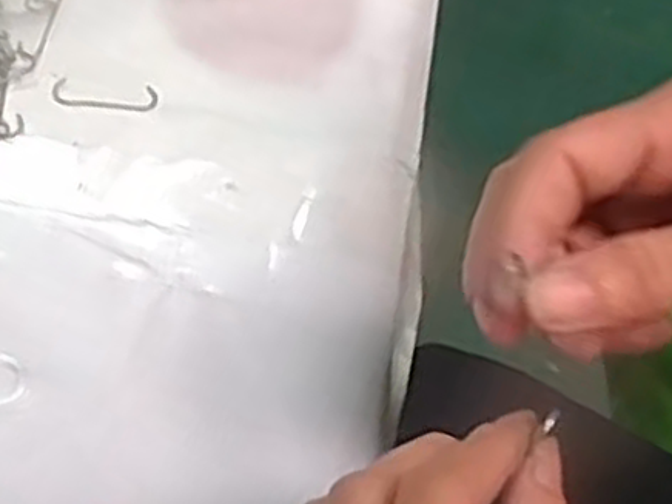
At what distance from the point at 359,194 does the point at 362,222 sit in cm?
1.2

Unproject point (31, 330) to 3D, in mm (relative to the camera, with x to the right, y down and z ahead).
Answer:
(-115, 30, 381)

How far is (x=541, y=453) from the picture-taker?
260mm

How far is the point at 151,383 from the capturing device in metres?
0.378

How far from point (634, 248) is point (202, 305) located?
0.195 meters

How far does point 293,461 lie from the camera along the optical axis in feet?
1.209

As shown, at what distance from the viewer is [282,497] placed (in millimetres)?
362

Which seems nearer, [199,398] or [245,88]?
[199,398]

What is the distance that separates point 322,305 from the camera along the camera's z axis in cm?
39.8

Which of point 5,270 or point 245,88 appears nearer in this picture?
point 5,270

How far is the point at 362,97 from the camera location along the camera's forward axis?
1.421ft

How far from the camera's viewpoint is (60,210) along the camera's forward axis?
40.2cm

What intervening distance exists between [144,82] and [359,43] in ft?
0.302

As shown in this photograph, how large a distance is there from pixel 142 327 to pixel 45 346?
0.037m

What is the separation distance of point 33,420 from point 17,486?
0.081 feet

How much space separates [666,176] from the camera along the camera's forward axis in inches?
9.91

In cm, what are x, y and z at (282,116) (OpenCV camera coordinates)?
(-2.3, -5.6, 43.0)

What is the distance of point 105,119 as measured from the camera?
42.1 centimetres

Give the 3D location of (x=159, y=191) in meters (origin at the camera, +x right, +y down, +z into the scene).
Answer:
(-0.071, -0.024, 0.409)

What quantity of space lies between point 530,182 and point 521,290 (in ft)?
0.094
